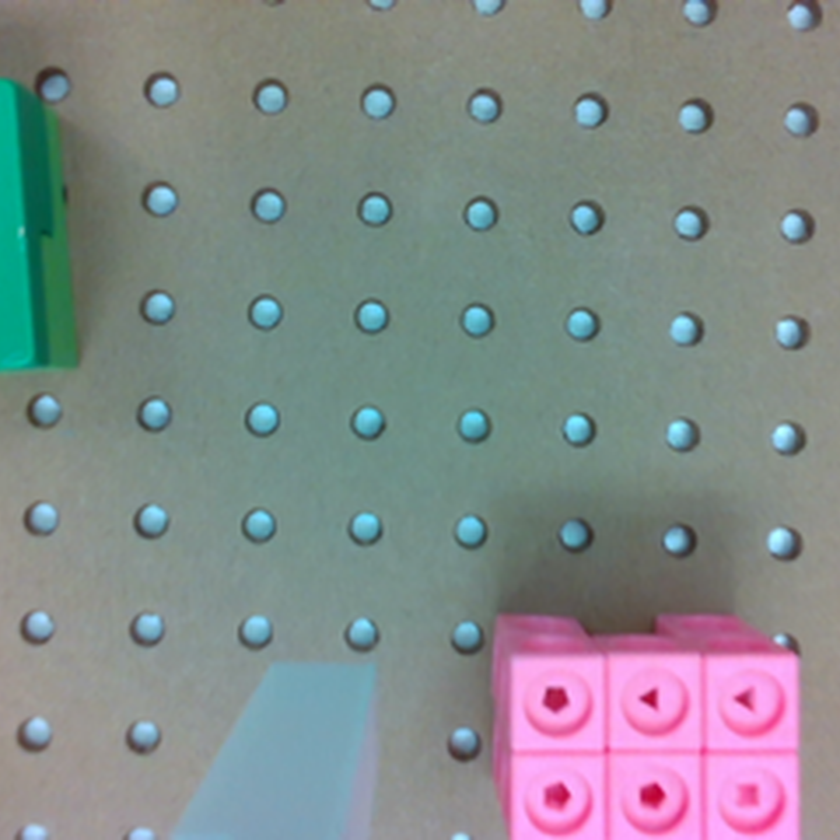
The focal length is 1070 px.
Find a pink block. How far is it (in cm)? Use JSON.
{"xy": [750, 789], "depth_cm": 22.4}
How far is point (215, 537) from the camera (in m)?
0.255
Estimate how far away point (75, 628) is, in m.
0.255
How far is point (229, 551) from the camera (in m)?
0.256
